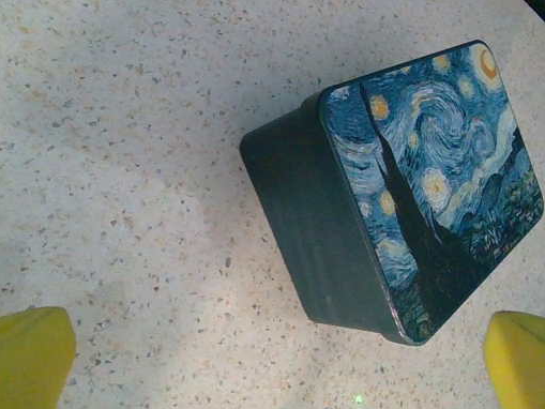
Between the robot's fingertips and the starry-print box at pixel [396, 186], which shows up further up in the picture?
The starry-print box at pixel [396, 186]
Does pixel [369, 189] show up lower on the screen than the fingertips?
No
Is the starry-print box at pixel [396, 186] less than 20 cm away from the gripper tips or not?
Yes
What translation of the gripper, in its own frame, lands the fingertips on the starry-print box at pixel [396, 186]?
5.7 cm right, 2.3 cm down, 11.3 cm forward
